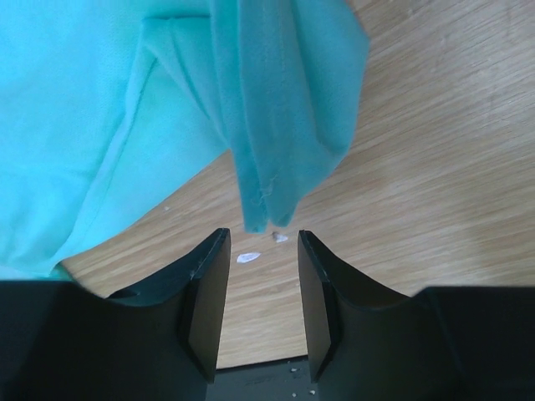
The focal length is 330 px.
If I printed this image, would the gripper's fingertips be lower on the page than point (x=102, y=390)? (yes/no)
no
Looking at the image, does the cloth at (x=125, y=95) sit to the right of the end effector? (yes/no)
no
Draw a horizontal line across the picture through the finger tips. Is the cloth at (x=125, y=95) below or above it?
above
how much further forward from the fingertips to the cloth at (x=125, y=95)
74 mm
